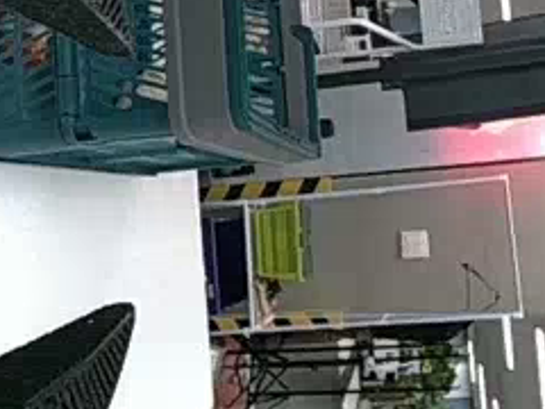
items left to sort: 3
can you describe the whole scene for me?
the view is turned on its side, with two dark ribbed gripper fingers reaching in over a white surface and a teal and grey basket with slotted sides next to them. behind that there's a white frame with black and yellow striped tape, holding a yellow-green bin and a dark blue one. there's also a reddish glow near the edge and some green leaves in the background.
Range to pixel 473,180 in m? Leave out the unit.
2.06
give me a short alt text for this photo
a sideways view of a teal and grey basket on a white surface, with a yellow-green bin in the background.
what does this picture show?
it shows a robot gripper's dark fingers by a teal slotted basket on a white surface, in a room with bins and a striped frame behind.
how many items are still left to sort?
3 items
